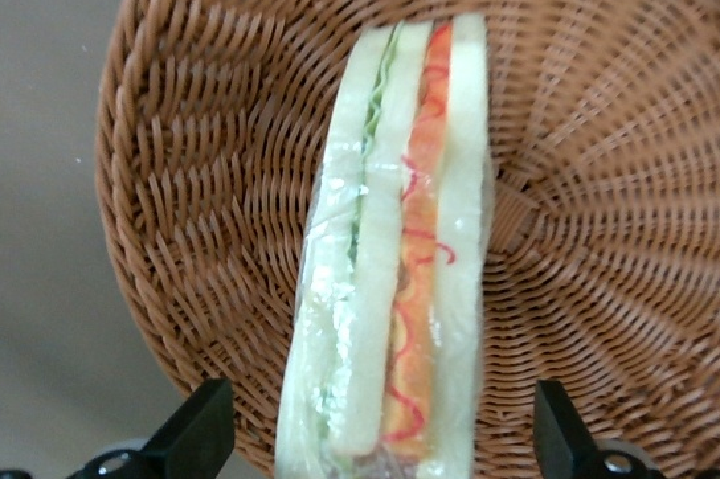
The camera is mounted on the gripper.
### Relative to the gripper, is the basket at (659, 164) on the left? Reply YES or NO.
NO

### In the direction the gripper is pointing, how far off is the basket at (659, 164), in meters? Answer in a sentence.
The forward distance from the fingertips along the tool axis to the basket at (659, 164) is 0.049 m.

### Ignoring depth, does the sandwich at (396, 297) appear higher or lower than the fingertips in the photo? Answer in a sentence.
In the photo, the sandwich at (396, 297) appears higher than the fingertips.

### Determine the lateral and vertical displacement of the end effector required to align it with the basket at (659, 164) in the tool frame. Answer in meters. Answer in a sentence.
In the gripper's frame, pointing the fingers straight at the basket at (659, 164) calls for a shift of 0.104 m right and 0.068 m up.

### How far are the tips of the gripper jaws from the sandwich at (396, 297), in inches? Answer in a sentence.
Measured from the fingertips, the sandwich at (396, 297) is 1.8 in away.

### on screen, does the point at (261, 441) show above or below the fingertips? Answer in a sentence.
The point at (261, 441) appears below the fingertips in the photo.

